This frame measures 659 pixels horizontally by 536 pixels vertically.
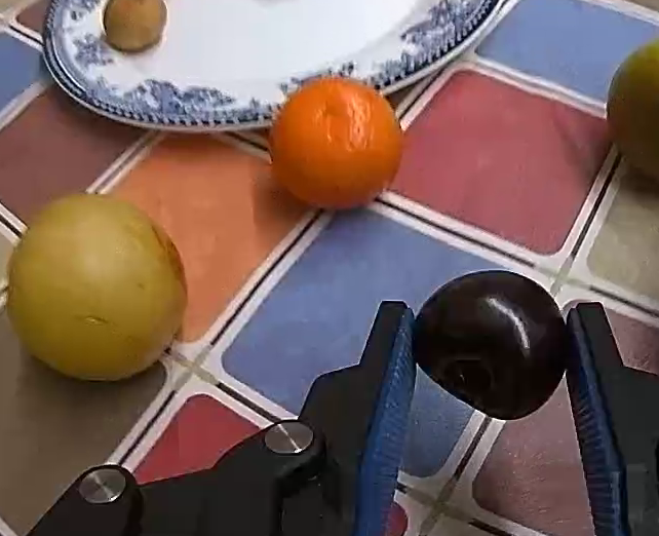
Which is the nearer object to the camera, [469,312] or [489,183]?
[469,312]

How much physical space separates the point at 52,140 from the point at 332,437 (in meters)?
0.20

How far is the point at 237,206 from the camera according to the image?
20.5 centimetres

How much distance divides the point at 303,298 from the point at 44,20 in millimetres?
191

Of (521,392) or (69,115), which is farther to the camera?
(69,115)

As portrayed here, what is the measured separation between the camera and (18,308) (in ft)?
0.48

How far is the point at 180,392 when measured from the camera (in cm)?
17.1

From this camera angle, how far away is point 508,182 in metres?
0.20

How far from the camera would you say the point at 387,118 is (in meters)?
0.18

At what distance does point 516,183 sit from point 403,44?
7.2 cm

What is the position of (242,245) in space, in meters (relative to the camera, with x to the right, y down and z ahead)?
(-0.027, -0.006, 0.195)

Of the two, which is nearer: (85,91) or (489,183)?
(489,183)

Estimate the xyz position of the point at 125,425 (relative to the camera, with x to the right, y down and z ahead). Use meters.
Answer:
(-0.058, 0.044, 0.167)

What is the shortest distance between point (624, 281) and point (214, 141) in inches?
5.77

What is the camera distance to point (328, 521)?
0.08 metres

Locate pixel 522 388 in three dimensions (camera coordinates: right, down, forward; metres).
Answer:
(0.034, 0.023, 0.110)

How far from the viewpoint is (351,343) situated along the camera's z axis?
17.4cm

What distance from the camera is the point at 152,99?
0.22 metres

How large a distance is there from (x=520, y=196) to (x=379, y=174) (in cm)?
4.9

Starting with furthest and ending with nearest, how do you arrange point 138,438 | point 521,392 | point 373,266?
point 373,266 → point 138,438 → point 521,392

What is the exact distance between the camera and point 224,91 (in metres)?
0.22

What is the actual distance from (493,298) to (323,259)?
0.09 metres

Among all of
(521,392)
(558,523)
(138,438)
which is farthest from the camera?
(138,438)
